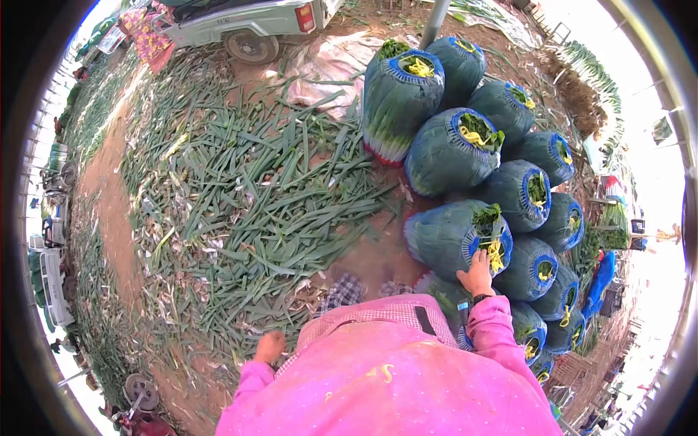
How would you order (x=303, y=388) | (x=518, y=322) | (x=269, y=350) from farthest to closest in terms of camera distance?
(x=518, y=322) > (x=269, y=350) > (x=303, y=388)

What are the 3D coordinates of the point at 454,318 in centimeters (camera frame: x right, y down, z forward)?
(30.4, 29.7, 62.5)

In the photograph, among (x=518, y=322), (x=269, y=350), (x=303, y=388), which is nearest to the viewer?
(x=303, y=388)

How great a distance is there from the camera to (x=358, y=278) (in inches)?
46.69

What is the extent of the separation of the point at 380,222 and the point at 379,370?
1086mm

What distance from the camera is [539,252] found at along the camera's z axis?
23.71 inches

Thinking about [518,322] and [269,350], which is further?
[518,322]

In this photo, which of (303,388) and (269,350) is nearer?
(303,388)

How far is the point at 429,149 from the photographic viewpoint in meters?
0.662

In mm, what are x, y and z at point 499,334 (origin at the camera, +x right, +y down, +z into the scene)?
(266, 206, 326)

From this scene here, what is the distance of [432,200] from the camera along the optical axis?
1178 millimetres

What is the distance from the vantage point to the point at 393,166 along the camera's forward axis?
1.243m

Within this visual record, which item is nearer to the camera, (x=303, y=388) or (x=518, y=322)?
(x=303, y=388)

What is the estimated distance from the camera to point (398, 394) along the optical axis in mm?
181

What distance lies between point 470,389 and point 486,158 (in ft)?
2.003

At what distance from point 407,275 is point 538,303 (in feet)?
2.460

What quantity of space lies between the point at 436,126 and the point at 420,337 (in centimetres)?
59.9

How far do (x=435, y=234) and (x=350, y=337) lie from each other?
443 mm

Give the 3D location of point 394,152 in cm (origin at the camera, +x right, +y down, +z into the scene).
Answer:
(18.0, -37.4, 110.9)

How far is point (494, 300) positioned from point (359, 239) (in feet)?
2.996

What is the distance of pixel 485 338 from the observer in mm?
340

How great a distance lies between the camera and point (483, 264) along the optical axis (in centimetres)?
53.4

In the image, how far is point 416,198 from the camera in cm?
124.7
